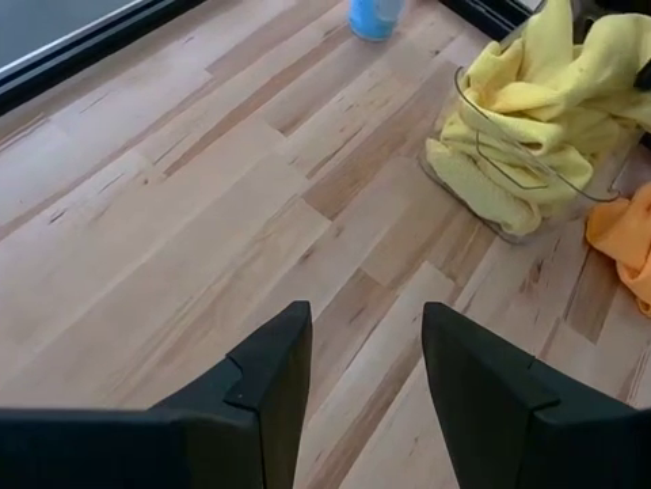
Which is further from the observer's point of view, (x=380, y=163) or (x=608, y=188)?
(x=608, y=188)

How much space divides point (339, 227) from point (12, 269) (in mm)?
261

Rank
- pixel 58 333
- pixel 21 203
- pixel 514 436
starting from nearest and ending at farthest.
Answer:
pixel 514 436, pixel 58 333, pixel 21 203

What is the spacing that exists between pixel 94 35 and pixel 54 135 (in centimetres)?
11.2

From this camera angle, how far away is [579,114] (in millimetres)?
388

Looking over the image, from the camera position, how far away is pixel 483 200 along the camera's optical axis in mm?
424

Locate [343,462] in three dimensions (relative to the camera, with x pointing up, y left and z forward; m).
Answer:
(-0.160, -0.014, 0.320)

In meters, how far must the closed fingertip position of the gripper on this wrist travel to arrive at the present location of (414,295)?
0.29

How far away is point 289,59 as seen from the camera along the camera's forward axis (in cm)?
48.6

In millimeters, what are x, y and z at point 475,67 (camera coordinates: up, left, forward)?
(153, -130, 378)

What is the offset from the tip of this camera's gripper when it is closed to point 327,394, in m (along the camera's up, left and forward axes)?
(-0.096, 0.010, 0.230)

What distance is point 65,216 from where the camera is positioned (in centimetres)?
35.6

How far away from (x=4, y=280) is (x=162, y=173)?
0.14 m

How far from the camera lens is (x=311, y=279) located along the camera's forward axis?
1.241 feet

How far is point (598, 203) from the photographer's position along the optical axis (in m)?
0.47

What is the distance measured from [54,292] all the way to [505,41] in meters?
0.44

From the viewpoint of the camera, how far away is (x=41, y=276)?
332mm

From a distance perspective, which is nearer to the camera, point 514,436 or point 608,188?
point 514,436

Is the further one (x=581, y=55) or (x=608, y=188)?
(x=608, y=188)

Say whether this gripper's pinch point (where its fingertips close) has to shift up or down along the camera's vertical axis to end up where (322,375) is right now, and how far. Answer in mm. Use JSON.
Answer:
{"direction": "down", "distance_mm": 83}

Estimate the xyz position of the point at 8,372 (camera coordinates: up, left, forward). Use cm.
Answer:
(-8.8, 21.7, 30.0)

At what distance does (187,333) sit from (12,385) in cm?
11.7

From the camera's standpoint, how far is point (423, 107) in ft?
1.63

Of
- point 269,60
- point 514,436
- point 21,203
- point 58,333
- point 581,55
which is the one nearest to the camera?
point 514,436

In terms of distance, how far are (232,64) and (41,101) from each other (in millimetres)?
182

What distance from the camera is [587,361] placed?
401 millimetres

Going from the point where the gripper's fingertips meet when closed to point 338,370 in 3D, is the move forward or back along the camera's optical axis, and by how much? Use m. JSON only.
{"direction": "forward", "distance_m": 0.240}
